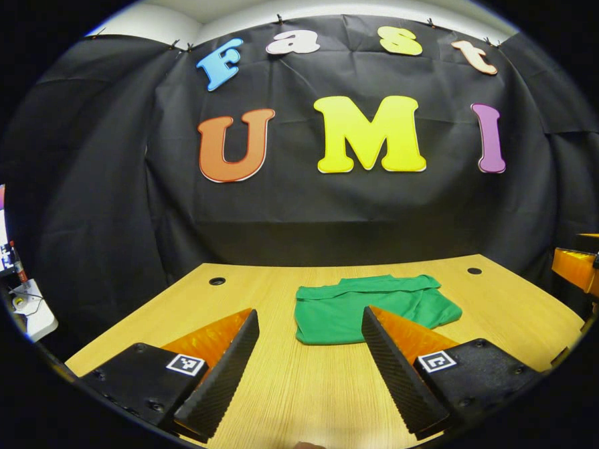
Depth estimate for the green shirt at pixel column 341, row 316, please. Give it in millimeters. It's about 397 millimeters away.
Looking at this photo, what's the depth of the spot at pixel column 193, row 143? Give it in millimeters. Roughly 709 millimeters.
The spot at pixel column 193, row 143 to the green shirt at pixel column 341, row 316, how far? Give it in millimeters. ~825 millimeters
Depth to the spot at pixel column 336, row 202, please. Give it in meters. Approximately 0.642 meters.
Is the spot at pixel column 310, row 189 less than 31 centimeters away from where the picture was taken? no
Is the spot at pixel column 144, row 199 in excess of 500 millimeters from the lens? yes
